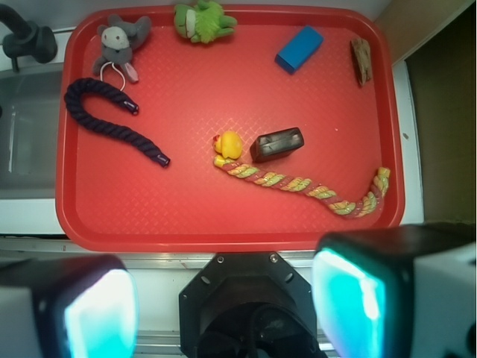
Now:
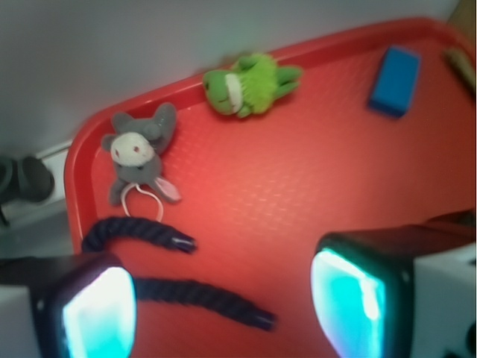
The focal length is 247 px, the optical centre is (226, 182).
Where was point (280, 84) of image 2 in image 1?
[221, 27]
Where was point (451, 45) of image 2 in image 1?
[355, 37]
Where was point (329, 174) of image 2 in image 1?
[234, 93]
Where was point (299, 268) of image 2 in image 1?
[196, 141]
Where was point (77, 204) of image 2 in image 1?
[71, 65]
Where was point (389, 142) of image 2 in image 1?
[280, 86]
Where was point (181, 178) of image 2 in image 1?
[142, 69]
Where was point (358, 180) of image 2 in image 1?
[251, 102]
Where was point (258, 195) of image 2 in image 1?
[187, 92]
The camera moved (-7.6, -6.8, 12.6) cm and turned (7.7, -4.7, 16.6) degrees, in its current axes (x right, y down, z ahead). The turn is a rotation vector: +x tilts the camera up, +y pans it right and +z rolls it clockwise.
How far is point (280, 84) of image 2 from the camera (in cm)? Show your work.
Same point in image 1: (221, 27)
Lens distortion: small
Without the rotation = (221, 27) rotated by (-7.7, 4.7, -16.6) degrees = (204, 74)
Shift in x = 204 - 280 = -76 px
Pixels from centre = 204 - 226 = -22 px
Depth = (focal length * move right - pixels from centre * move ahead) / shift = (247 * (-7.6) - (-22) * 12.6) / (-76) = (-1877.2 - (-277.2)) / (-76) = -1600 / (-76) = 21.1 cm
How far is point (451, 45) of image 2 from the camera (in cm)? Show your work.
Same point in image 1: (355, 37)
Lens distortion: too large to triangulate
Depth by eye ≈ 21.3 cm
